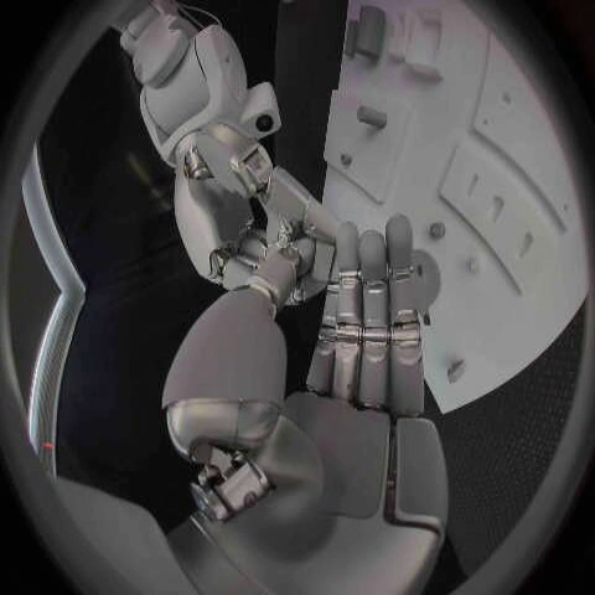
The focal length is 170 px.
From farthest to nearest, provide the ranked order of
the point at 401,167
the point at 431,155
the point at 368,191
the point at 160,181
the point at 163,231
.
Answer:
the point at 163,231 > the point at 160,181 > the point at 368,191 > the point at 401,167 > the point at 431,155

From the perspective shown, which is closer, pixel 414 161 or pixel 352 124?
pixel 414 161

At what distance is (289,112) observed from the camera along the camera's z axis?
0.357 metres

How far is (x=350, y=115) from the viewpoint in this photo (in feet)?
0.618

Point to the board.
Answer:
[534,247]

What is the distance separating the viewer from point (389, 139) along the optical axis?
0.152 meters

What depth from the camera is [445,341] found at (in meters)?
0.162

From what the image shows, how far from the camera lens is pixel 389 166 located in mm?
168

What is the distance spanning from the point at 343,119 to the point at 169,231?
63.35 inches

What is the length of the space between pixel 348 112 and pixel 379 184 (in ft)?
0.352

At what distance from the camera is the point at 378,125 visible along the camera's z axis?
0.148 m

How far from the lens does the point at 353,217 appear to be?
0.896 feet

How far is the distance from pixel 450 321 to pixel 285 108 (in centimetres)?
55.2

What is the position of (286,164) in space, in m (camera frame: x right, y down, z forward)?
(-0.041, -0.334, 0.462)

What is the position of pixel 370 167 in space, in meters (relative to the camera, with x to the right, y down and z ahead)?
(0.097, -0.144, 0.195)

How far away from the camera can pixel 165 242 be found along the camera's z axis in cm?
123.5

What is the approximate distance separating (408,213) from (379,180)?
52 mm

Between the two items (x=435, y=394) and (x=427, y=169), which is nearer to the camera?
(x=427, y=169)
